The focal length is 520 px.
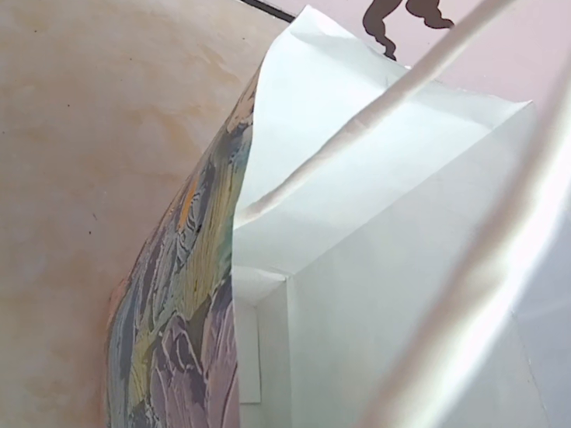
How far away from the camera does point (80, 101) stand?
1.371 ft

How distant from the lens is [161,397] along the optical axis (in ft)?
0.52

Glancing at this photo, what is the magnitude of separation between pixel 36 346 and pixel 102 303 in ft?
0.15

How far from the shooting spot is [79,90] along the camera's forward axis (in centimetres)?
42.0

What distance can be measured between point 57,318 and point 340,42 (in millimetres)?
269

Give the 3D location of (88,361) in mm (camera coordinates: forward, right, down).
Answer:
(344, -125, 86)

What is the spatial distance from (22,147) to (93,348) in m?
0.15

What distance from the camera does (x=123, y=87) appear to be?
443 millimetres

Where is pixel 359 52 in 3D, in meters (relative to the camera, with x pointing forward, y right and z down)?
(0.171, 0.025, -0.051)

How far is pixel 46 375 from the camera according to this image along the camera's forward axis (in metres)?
0.33

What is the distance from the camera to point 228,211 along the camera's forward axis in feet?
0.42

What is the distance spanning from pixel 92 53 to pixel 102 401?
26.4cm

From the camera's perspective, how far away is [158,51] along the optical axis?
478 millimetres

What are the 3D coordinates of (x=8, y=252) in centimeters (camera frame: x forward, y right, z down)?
(34.7, -17.9, 2.2)

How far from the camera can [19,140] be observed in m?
0.38

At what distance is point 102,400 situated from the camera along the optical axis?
0.34 meters
